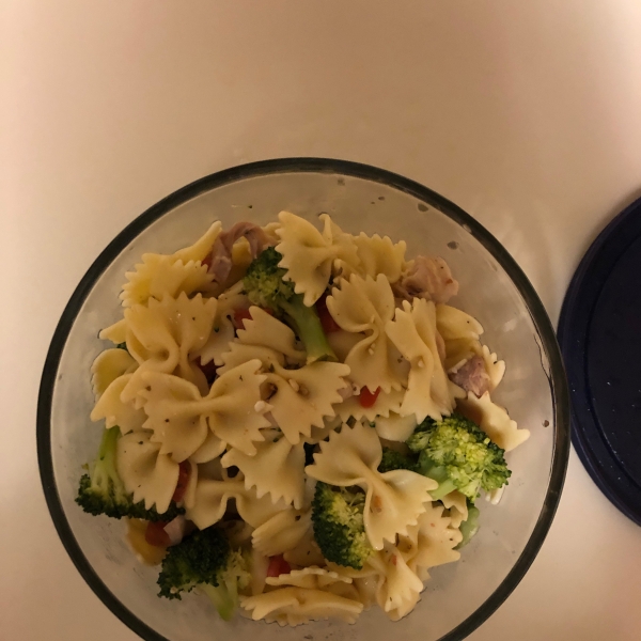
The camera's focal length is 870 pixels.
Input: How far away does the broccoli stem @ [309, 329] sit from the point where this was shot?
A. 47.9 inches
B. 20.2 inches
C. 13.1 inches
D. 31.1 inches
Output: C. 13.1 inches
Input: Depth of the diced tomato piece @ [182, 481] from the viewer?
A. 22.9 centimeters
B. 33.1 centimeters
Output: B. 33.1 centimeters
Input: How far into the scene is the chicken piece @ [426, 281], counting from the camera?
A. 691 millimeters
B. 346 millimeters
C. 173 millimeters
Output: B. 346 millimeters
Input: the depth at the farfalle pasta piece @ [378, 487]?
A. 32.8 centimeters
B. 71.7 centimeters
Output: A. 32.8 centimeters
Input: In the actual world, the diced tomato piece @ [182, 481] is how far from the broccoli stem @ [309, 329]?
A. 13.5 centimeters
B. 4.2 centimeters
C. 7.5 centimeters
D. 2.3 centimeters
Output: C. 7.5 centimeters
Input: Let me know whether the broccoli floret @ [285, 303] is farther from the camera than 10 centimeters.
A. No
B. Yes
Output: B. Yes
